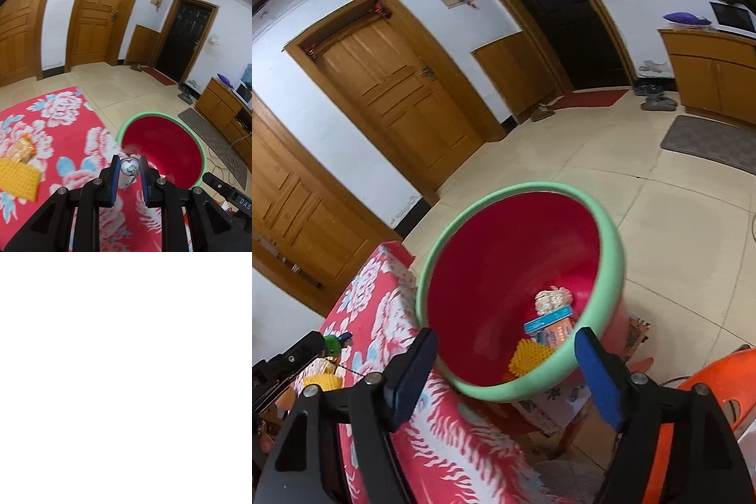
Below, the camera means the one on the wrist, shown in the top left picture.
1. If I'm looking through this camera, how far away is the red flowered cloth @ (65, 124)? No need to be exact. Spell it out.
twenty-four centimetres
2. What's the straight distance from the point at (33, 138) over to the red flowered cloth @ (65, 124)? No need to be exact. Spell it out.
eight centimetres
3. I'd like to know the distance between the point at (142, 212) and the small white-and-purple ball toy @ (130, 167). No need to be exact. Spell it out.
eleven centimetres
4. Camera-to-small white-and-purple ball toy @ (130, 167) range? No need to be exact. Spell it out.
eleven centimetres
